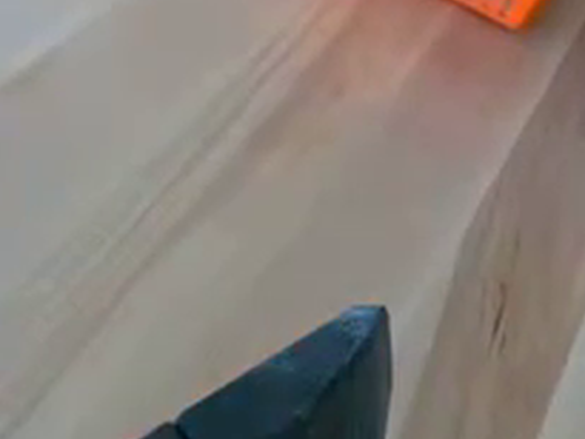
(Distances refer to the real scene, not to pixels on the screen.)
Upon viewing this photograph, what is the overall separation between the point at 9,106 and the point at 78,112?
0.058 ft

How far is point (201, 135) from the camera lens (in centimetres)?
29.1

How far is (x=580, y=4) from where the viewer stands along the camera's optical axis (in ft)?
1.210

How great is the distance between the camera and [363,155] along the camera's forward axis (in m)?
0.296

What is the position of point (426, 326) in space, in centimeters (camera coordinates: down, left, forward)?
(3.0, -3.8, 25.8)

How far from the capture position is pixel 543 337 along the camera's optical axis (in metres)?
0.261

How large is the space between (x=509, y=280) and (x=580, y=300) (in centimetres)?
2.3

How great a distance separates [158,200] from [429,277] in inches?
3.09

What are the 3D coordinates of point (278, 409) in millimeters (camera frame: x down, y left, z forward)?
(16, 1, 81)

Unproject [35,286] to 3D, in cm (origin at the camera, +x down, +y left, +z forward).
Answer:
(1.6, 6.1, 25.1)

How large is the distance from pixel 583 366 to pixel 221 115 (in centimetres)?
13.4

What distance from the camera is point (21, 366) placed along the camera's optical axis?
23.7 centimetres

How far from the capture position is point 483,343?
25.7cm

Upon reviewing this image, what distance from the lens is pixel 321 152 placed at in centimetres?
29.4

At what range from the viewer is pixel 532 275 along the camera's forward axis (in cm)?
27.5

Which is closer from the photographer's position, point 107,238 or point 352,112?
point 107,238

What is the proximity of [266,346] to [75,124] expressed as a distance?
9.0 centimetres

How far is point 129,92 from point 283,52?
0.175ft

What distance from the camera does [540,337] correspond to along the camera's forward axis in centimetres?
26.1
